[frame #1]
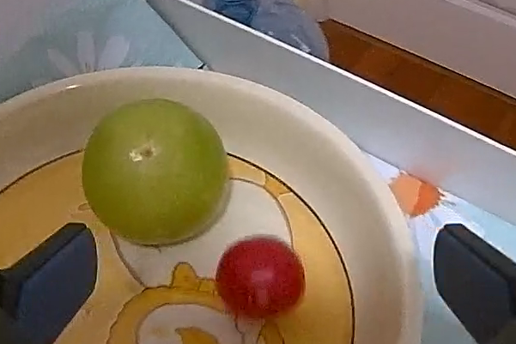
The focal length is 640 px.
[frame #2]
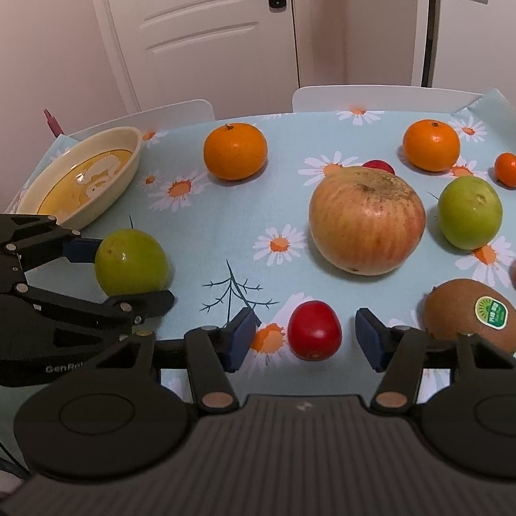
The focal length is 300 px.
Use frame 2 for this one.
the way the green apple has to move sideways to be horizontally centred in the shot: left.
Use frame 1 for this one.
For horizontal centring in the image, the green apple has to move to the right.
